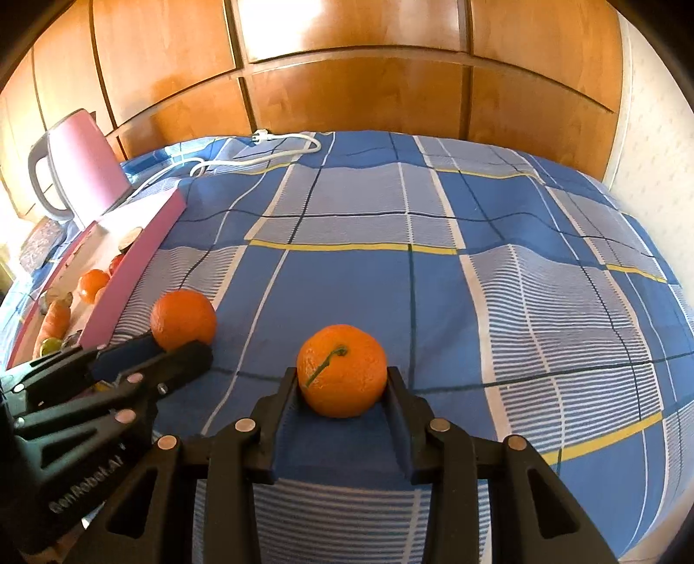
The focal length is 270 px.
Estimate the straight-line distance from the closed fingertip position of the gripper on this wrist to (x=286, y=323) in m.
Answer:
0.049

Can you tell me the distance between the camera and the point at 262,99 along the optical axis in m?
0.364

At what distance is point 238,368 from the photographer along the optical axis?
0.137 metres

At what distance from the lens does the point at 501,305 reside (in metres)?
0.139

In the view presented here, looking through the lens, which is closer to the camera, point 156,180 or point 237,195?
point 237,195

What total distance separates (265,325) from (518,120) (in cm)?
53.0

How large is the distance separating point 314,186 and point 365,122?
0.238m

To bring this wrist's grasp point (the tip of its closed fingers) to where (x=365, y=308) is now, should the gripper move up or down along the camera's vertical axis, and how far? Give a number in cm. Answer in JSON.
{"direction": "up", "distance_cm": 3.3}

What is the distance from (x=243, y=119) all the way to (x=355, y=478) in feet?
1.807

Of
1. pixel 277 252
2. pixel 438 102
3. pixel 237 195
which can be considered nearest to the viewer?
pixel 277 252

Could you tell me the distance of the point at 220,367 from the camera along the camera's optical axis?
0.138 meters

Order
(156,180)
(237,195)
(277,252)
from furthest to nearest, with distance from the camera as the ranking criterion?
(156,180) → (237,195) → (277,252)

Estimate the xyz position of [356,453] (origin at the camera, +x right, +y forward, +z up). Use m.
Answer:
(0.007, 0.103, -0.065)

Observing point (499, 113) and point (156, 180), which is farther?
point (156, 180)

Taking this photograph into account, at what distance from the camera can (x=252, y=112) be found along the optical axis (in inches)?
15.17

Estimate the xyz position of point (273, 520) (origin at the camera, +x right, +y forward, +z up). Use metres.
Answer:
(-0.029, 0.084, -0.093)

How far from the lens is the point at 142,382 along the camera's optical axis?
0.081 metres

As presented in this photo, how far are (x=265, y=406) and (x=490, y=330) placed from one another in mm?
121

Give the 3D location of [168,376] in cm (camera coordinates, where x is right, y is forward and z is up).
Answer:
(-7.6, 9.6, -3.2)

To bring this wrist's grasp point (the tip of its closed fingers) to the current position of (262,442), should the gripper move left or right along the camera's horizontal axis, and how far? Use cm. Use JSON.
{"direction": "left", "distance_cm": 2.5}

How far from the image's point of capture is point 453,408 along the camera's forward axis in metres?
0.108

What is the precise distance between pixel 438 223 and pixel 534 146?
15.58 inches

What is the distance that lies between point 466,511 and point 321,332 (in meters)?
0.088

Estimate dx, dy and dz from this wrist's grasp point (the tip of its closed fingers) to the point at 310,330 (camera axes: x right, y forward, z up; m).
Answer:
(-0.019, 0.022, 0.021)

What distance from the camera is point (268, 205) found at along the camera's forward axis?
0.825 feet

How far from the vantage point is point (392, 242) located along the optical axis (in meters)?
0.198
